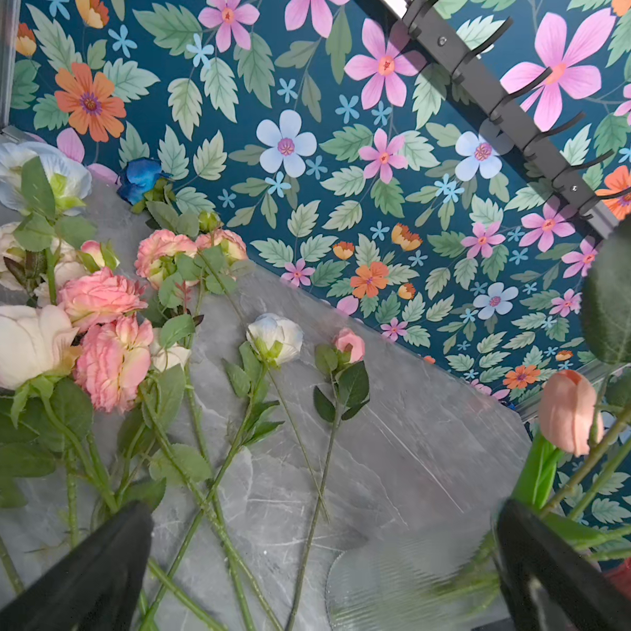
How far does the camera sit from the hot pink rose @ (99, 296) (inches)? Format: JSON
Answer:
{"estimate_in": 11.7}
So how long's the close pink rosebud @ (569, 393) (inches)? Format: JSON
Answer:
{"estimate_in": 1.7}
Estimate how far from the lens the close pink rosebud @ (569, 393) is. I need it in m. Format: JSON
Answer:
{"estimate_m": 0.200}
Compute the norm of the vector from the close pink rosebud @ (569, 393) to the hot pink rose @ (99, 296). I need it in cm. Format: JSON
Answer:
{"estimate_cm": 34.9}
